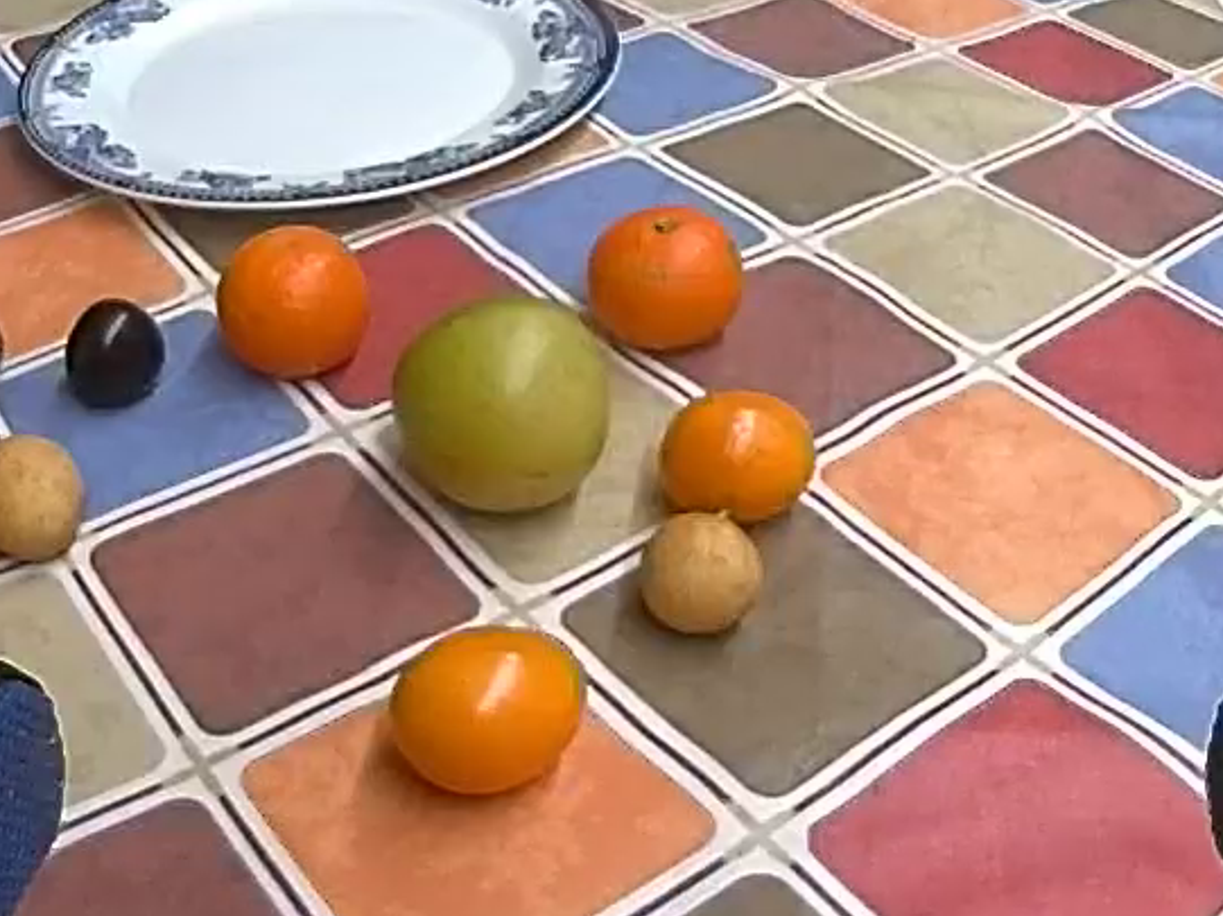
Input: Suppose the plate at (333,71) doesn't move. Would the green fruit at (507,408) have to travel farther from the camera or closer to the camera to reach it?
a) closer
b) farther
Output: b)
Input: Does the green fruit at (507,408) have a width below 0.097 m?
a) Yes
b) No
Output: a)
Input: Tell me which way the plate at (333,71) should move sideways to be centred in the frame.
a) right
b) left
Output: a)
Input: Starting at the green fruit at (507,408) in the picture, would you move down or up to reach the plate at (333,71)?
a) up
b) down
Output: a)
